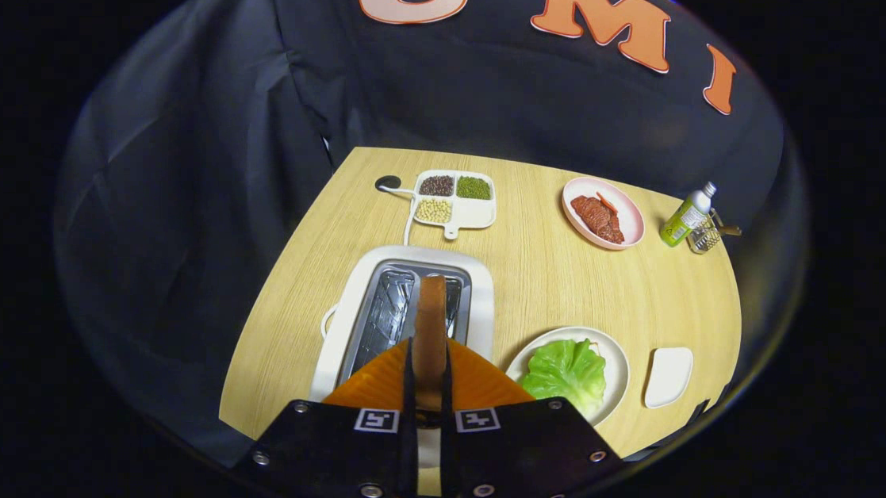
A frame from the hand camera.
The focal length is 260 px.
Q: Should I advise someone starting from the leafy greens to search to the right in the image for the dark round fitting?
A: No
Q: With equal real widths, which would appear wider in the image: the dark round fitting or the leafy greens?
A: The leafy greens
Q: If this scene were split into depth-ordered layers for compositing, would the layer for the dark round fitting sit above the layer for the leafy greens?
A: No
